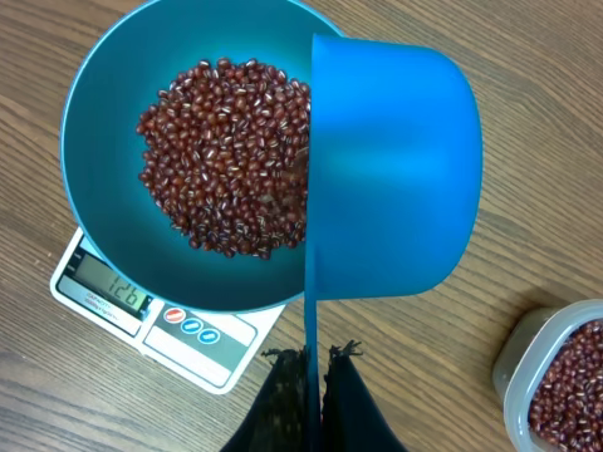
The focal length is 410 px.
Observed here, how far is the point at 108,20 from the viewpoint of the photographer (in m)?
0.308

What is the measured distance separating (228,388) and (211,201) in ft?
0.462

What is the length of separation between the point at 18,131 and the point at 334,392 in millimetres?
337

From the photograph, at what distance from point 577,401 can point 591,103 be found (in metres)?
0.227

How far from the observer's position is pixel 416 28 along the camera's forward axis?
0.995 ft

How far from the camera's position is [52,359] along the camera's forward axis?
0.317 meters

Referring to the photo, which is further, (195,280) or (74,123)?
(195,280)

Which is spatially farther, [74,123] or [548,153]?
[548,153]

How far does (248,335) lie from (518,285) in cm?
21.0

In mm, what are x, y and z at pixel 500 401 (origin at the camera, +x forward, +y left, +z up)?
(311, -157, -138)

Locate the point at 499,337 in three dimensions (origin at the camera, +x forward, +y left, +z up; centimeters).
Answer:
(30.9, -15.5, -8.7)

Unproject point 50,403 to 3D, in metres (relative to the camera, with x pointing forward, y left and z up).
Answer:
(0.319, 0.189, -0.135)

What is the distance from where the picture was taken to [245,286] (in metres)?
0.238

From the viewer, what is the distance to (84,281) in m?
0.300

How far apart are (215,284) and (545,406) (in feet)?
0.811

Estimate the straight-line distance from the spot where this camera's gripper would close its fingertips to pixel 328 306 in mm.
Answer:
219

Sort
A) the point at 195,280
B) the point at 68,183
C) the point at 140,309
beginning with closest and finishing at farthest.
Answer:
the point at 68,183 < the point at 195,280 < the point at 140,309

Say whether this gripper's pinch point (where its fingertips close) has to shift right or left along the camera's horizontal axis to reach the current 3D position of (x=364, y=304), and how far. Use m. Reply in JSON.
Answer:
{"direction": "right", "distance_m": 0.044}

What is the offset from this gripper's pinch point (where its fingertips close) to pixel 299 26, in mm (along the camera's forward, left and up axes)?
(122, 6, 141)

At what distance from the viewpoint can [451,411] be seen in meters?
0.312

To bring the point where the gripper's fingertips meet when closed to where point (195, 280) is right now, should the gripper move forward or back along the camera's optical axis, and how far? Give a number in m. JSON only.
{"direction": "forward", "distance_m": 0.144}

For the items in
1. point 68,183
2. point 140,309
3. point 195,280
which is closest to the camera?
point 68,183

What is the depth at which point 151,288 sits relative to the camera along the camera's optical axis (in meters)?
0.212

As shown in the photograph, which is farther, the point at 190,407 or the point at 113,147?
the point at 190,407

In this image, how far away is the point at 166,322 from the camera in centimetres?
29.7

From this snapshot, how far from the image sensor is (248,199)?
0.257 meters

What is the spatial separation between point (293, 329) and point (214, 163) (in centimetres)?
14.0
